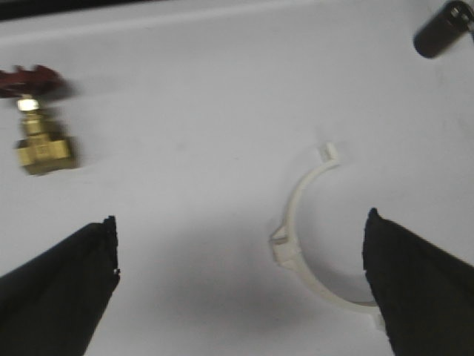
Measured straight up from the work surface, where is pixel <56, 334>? Its height is 20.9cm.
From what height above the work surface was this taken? The camera is at 29.4cm.
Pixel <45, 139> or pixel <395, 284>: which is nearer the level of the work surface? Pixel <45, 139> is lower.
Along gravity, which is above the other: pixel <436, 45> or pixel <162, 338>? Pixel <436, 45> is higher.
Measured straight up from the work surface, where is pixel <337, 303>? It's 1.6cm up.
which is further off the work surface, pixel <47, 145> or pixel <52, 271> It's pixel <52, 271>.
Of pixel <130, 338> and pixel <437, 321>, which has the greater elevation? It's pixel <437, 321>.
